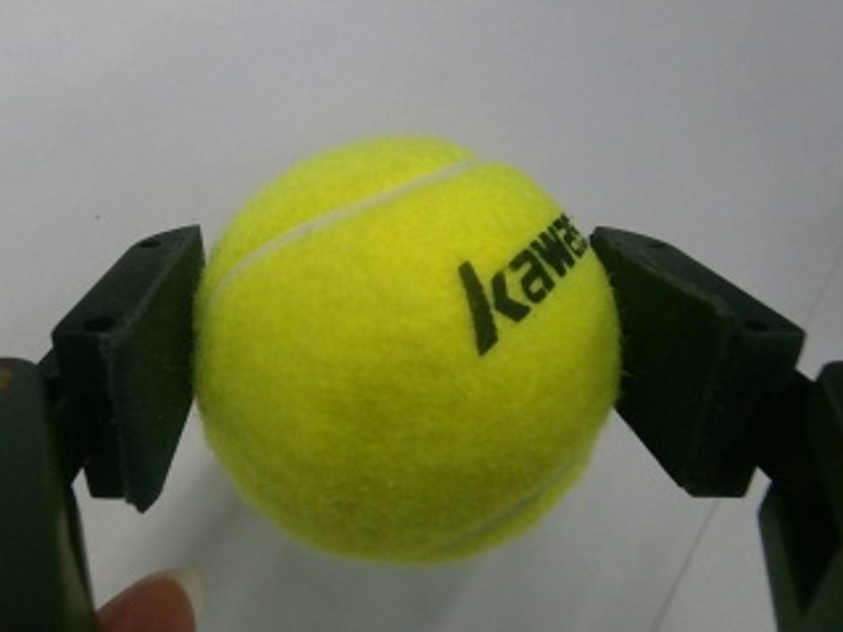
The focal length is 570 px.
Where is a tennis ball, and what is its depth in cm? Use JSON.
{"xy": [407, 317], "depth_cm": 7.5}
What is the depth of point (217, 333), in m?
0.09
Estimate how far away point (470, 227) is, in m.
0.08
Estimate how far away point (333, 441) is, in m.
0.08
